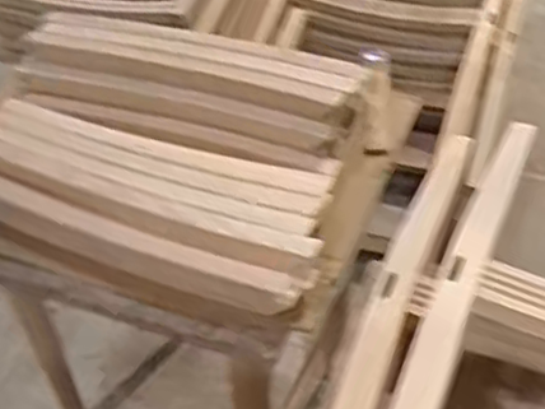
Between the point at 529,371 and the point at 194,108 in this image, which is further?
the point at 194,108

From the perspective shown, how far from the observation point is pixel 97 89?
3.783ft

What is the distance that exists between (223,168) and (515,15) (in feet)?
3.339

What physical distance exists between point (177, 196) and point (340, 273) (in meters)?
0.289

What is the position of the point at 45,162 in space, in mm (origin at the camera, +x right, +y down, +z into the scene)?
(-300, -56, 1124)

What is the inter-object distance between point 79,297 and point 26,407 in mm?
672

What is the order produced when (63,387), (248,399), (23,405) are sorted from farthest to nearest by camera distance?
(23,405), (63,387), (248,399)

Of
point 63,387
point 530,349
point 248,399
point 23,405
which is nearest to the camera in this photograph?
point 530,349

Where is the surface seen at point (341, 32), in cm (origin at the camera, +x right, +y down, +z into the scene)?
(15.6, -39.0, 198.6)

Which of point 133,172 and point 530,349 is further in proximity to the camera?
point 133,172

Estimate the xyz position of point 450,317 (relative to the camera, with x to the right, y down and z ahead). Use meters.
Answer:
(0.159, 0.102, 0.776)

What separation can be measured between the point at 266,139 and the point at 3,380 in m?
0.935

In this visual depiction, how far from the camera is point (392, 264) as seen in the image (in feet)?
2.956

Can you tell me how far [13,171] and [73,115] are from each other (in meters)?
0.110

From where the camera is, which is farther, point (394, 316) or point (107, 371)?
point (107, 371)

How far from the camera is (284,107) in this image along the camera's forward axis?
1185 mm

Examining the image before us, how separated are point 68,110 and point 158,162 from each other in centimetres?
14.0

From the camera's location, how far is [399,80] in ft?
6.160

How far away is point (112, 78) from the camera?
115.5cm

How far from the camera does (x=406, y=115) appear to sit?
1.186 m

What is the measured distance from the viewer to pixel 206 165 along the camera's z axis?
3.868ft

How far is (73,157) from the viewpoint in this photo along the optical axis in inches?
44.50

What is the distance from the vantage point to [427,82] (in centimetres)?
187.8
